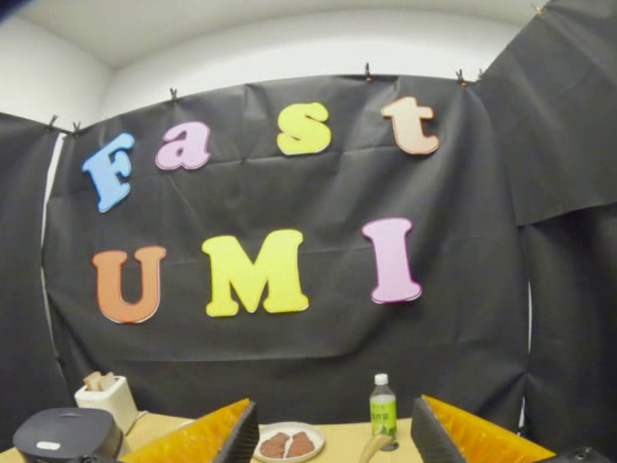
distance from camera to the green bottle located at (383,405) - 24.1 in
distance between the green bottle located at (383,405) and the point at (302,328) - 17.5 in
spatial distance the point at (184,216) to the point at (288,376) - 29.5 in
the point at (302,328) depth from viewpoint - 39.5 in
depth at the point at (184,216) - 43.2 in
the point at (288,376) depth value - 37.9 in
